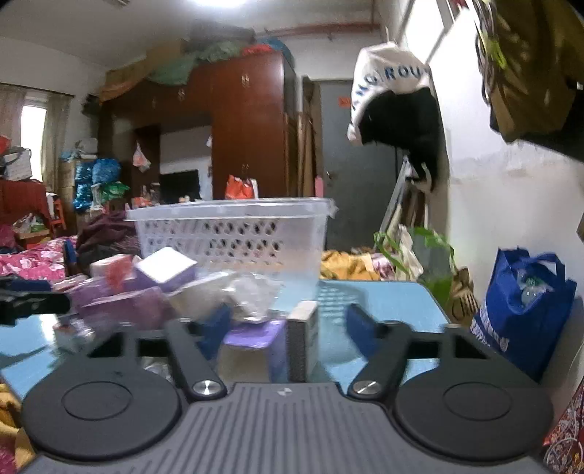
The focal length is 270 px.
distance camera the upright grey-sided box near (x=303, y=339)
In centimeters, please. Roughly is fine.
approx. 18 cm
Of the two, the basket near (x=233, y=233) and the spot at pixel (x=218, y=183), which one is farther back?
the spot at pixel (x=218, y=183)
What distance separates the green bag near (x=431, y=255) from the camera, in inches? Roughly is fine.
approx. 30 in
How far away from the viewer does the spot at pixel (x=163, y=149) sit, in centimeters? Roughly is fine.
approx. 323 cm
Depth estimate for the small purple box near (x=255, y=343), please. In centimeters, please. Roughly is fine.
approx. 18 cm
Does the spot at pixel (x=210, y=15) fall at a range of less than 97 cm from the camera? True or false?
false
